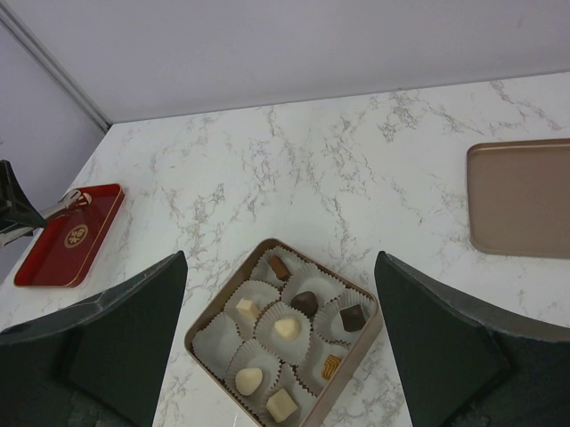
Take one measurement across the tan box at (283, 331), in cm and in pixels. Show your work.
Real size ≈ 19.1 cm
Endpoints: (238, 403), (325, 268)
Apparent size = sqrt((325 - 238)^2 + (403 - 268)^2) = 161 px
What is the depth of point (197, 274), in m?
0.557
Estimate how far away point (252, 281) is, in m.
0.484
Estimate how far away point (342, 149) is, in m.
0.617
